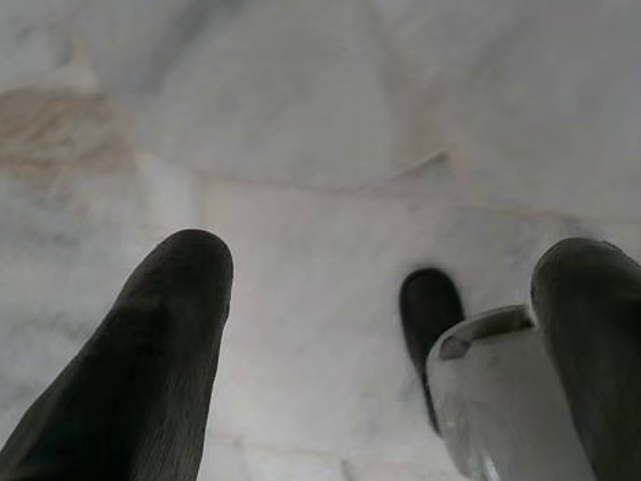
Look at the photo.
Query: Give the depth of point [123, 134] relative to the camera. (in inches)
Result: 25.7 in
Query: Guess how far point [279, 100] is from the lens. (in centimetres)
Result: 62.6 cm
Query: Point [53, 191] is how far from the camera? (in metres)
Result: 0.673 m
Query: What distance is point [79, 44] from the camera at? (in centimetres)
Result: 65.0 cm
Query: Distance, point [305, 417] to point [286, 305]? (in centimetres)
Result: 13.6 cm
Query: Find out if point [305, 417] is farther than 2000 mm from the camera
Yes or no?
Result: No
